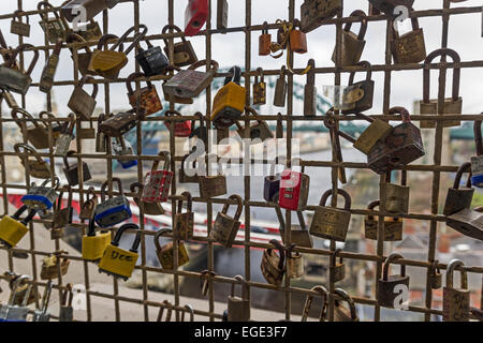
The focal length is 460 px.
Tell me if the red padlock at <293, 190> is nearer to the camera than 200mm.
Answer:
nope
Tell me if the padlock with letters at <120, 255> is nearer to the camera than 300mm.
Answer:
nope
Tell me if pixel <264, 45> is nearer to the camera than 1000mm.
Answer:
yep
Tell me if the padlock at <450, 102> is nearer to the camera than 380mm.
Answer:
nope
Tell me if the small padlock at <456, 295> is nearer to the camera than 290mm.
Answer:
nope
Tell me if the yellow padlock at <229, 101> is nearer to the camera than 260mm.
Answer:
nope
